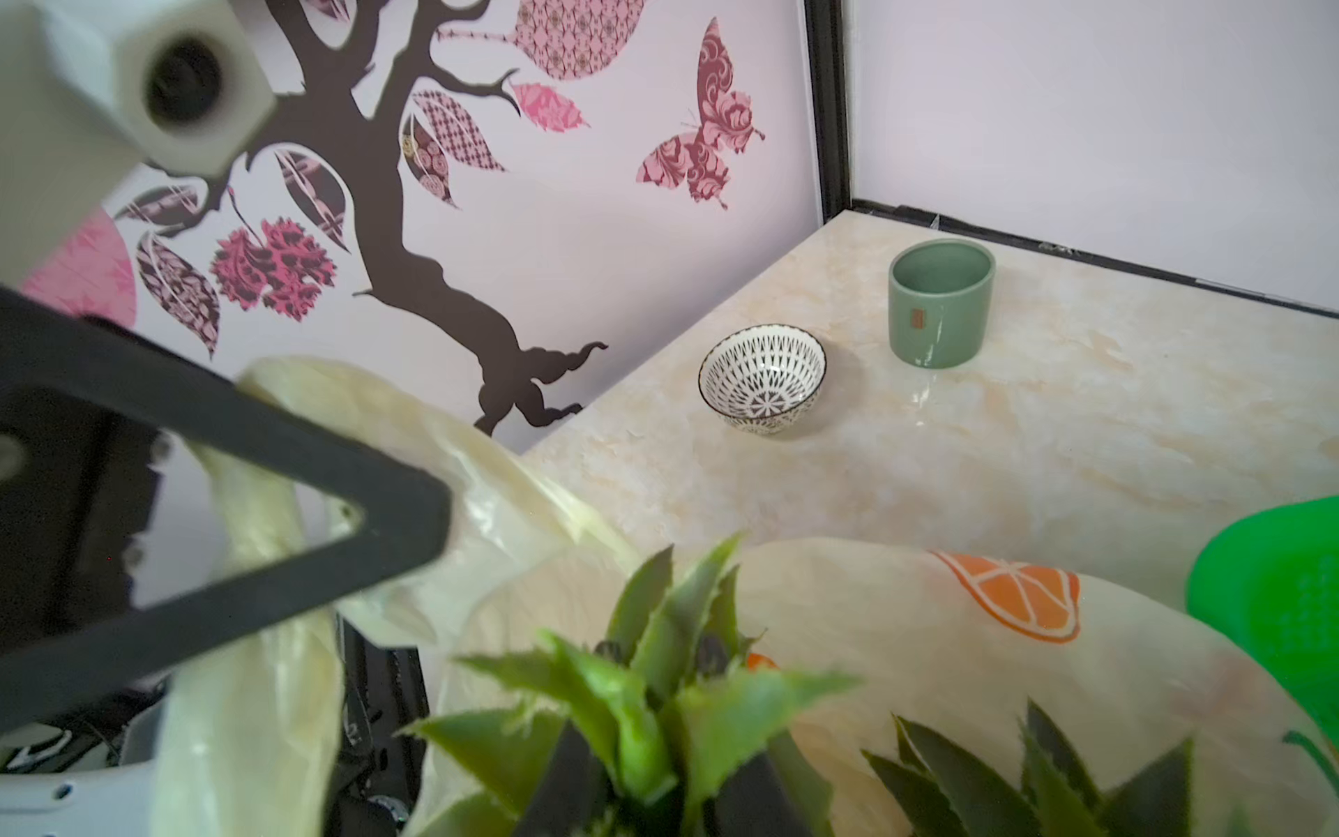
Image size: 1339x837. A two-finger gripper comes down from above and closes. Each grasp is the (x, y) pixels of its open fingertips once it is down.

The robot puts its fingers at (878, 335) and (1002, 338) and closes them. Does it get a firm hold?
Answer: No

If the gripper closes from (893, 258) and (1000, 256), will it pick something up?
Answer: No

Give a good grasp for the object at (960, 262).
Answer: [[882, 298], [998, 295]]

